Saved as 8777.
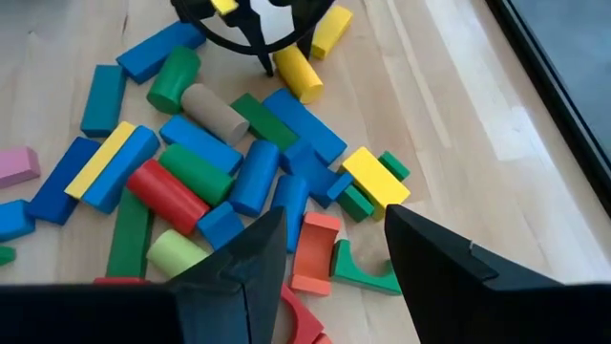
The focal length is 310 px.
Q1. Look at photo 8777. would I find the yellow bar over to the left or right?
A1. left

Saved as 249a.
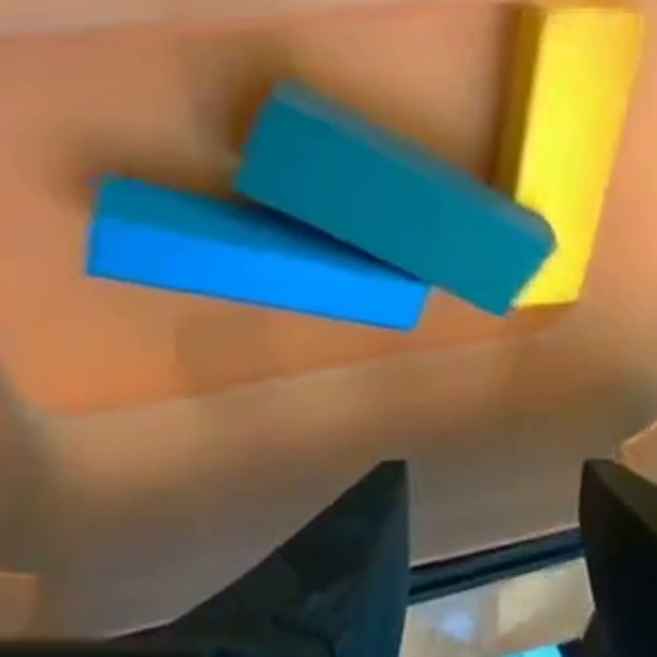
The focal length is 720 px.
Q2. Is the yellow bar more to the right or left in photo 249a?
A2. right

